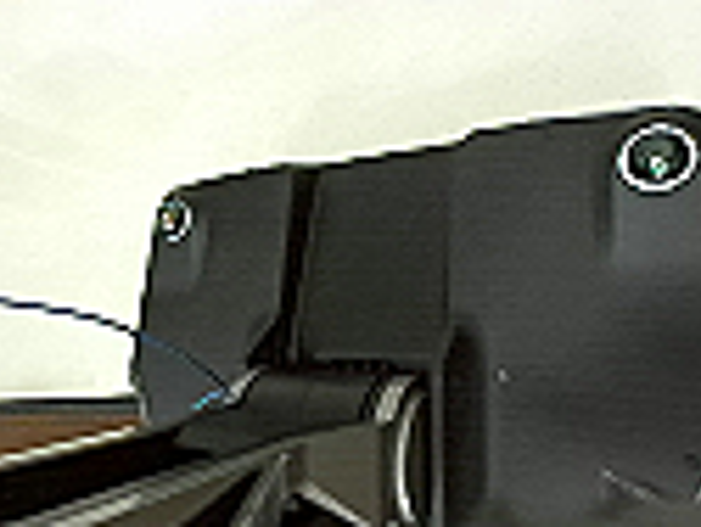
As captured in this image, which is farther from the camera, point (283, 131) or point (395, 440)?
point (283, 131)

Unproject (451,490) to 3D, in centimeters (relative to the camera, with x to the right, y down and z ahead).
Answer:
(8.2, 18.5, 40.8)

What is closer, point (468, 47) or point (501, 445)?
point (501, 445)

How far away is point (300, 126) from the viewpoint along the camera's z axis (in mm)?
921

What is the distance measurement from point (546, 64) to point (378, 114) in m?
0.270

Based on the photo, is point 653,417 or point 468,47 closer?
point 653,417

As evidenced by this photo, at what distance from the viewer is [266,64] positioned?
38.14 inches

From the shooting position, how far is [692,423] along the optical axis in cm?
35.9

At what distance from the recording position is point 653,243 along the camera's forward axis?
391 mm

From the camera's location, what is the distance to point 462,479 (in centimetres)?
41.3

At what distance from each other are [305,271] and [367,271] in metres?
0.078

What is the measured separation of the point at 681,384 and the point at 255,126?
0.817 meters

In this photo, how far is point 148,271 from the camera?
671 millimetres

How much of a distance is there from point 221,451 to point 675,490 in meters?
0.312

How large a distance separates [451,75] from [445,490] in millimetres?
625

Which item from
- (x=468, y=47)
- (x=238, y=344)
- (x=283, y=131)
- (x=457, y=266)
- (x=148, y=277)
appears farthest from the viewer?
(x=283, y=131)

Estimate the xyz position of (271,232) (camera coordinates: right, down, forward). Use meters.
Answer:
(-0.089, -0.035, 0.583)

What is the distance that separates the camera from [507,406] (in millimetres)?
413

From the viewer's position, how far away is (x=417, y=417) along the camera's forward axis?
15.41 inches

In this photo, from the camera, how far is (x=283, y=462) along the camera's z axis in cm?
28.0

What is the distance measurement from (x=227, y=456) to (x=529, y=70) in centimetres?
68.6

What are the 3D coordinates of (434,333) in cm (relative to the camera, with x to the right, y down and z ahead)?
(8.1, 6.7, 48.3)

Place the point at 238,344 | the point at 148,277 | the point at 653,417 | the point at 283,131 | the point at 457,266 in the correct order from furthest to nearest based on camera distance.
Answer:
1. the point at 283,131
2. the point at 148,277
3. the point at 238,344
4. the point at 457,266
5. the point at 653,417
